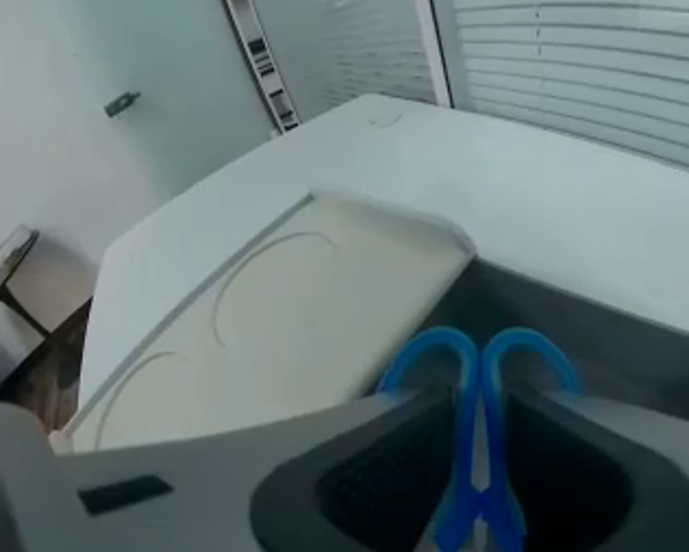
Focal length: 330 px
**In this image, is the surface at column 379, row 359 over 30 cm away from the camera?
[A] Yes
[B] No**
B

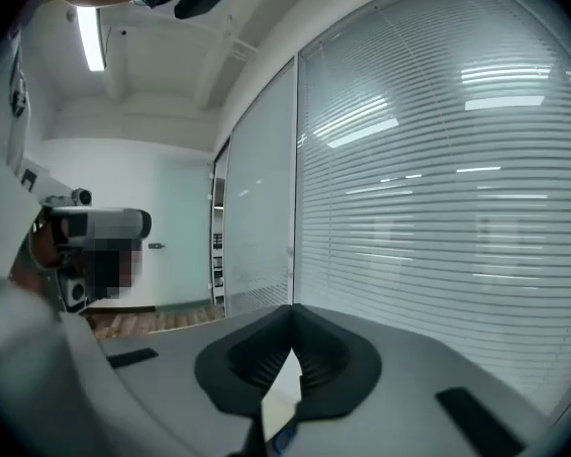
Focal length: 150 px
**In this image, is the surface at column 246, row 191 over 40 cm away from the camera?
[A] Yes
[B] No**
A

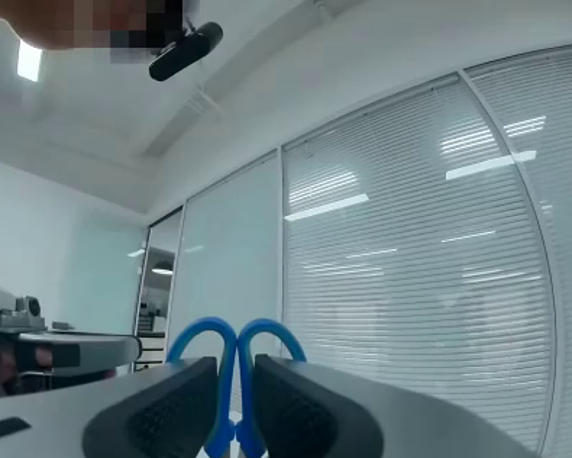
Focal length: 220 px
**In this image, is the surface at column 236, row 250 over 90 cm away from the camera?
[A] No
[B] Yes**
B

